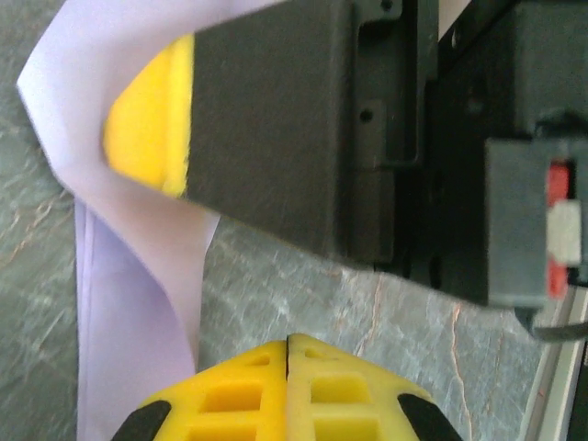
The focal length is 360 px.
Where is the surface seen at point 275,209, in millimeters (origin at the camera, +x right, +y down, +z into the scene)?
(-3, -2, 73)

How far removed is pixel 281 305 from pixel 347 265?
5.6 cm

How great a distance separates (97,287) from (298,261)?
0.069 meters

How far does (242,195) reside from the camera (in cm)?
7.3

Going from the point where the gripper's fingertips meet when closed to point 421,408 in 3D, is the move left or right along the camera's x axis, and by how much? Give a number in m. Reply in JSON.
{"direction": "right", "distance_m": 0.020}

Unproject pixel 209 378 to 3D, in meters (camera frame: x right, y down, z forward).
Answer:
(-0.016, 0.031, 0.070)

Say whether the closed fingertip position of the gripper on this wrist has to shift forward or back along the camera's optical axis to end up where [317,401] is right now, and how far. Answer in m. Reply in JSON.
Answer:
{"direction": "back", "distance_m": 0.023}

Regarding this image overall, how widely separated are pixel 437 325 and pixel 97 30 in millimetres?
188

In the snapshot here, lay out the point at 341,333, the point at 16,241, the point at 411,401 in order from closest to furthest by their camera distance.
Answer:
1. the point at 411,401
2. the point at 16,241
3. the point at 341,333

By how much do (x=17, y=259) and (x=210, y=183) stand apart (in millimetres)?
54

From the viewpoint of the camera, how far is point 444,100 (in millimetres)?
70

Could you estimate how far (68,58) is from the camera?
0.101 metres

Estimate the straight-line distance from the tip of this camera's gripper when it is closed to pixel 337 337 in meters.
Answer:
0.051

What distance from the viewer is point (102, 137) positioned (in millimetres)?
101

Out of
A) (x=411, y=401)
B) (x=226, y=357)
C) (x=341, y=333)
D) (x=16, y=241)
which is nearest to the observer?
(x=411, y=401)

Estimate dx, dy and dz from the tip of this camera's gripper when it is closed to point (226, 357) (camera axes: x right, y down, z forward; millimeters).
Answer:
(-21, 8, 18)

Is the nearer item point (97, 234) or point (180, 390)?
point (180, 390)

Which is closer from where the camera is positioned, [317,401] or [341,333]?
[317,401]

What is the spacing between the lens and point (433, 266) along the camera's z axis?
2.62 inches

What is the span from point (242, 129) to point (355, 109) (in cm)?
2.5

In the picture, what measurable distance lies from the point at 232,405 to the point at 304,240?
1.27 inches

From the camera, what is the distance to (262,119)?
0.074 metres

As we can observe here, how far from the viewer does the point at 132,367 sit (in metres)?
0.095

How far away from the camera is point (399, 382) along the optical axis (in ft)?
0.219

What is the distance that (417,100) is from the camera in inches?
3.02

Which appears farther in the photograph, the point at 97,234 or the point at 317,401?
the point at 97,234

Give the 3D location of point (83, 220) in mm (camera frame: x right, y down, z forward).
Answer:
(-56, 0, 97)
